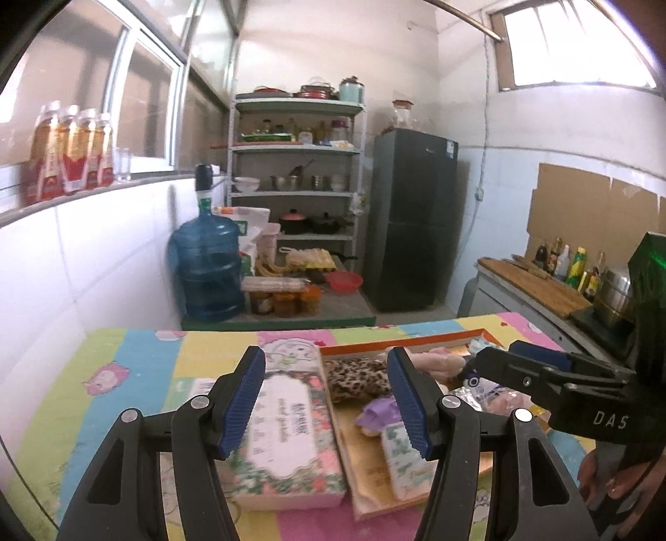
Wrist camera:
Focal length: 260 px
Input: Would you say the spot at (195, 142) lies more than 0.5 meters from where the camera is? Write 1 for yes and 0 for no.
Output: 1
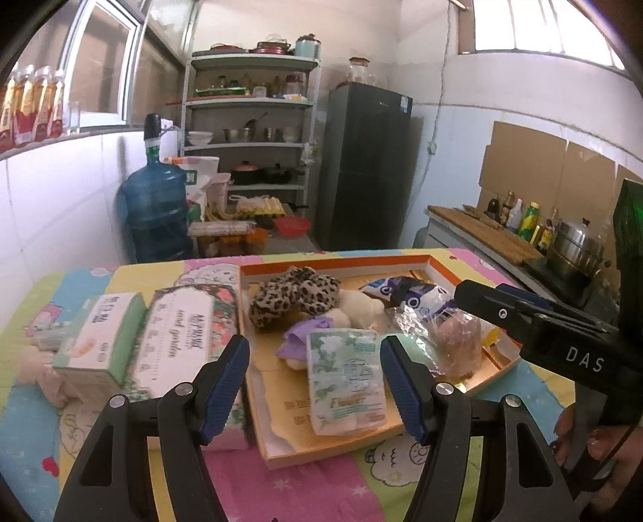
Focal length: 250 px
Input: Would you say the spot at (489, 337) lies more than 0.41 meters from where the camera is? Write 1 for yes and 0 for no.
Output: 0
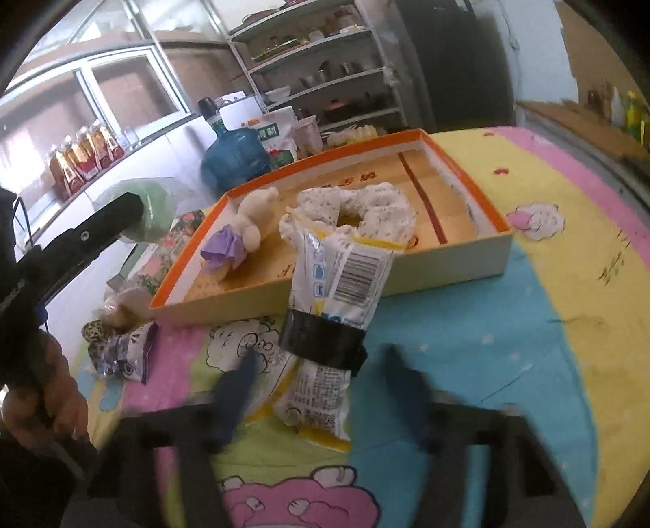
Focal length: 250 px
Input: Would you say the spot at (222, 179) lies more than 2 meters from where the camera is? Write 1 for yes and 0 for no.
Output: 0
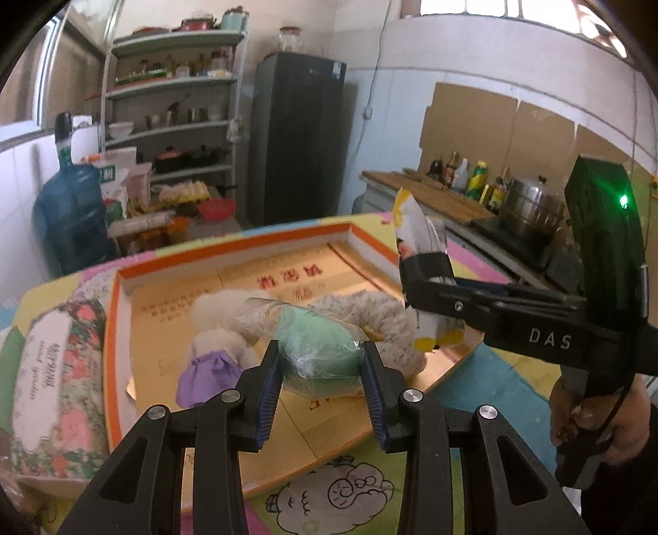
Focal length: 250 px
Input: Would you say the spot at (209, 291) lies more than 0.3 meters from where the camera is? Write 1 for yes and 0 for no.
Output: 0
